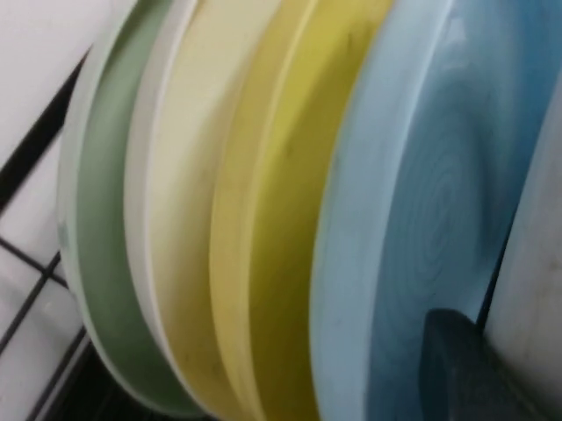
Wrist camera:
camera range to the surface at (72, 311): 11.3 inches
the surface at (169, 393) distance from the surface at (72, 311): 5.7 inches
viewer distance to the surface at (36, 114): 9.7 inches
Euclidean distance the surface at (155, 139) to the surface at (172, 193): 0.5 inches
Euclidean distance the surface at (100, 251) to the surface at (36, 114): 5.4 inches
